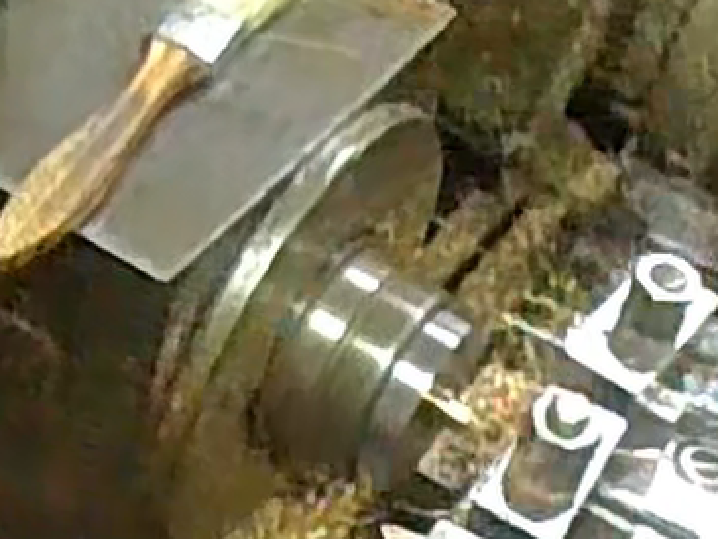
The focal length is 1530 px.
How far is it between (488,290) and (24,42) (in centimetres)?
32.6

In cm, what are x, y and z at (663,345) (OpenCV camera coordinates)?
(9.3, 2.3, 47.8)

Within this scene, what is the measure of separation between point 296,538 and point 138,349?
0.180m

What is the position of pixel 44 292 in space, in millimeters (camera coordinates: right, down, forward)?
(-83, 6, 400)

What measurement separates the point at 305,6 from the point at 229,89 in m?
0.044

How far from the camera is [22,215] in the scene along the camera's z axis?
37.0cm

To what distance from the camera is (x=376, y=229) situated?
477 mm

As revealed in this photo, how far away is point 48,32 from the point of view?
45.3cm

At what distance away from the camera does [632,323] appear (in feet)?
1.566

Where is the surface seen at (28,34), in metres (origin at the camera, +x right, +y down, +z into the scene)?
(-0.099, -0.071, 0.451)

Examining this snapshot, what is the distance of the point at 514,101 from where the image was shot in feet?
2.275

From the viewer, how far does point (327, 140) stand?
427 mm

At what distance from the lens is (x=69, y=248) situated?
38.5cm

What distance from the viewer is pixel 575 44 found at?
0.676 metres

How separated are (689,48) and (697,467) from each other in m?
0.257

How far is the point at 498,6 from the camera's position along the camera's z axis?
2.229ft

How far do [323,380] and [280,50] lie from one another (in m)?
0.098

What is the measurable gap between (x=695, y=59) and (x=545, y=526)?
32.6 centimetres
